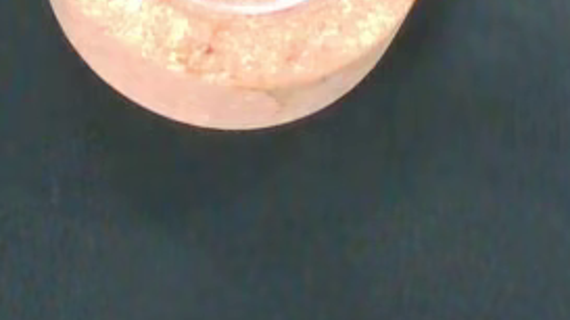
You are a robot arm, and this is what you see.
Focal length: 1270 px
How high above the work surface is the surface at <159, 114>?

roughly 0 mm

